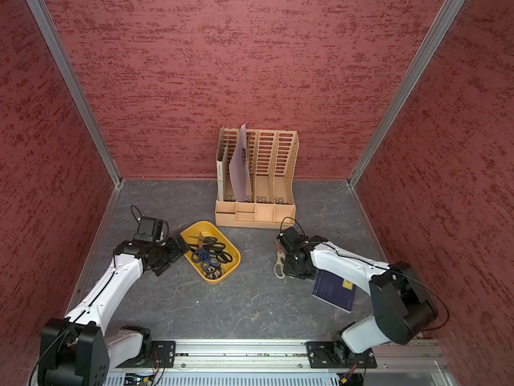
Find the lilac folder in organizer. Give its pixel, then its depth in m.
(242, 188), 1.099 m
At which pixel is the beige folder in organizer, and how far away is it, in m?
(221, 187), 0.962 m
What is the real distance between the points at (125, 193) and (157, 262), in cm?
58.9
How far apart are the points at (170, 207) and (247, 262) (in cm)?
43.4
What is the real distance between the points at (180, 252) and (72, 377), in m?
0.392
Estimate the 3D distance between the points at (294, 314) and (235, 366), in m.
0.252
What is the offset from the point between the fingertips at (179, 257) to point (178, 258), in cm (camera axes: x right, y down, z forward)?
1.3, -1.5, -9.4
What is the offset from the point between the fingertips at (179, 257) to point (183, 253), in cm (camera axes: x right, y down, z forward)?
2.8, -3.1, -8.9
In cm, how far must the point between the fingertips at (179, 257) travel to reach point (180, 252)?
10.4
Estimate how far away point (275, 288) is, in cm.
89.5
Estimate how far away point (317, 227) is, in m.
1.061
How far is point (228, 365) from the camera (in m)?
0.744
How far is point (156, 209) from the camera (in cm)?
111.9
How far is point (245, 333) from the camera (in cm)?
79.8
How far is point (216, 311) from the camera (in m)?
0.840
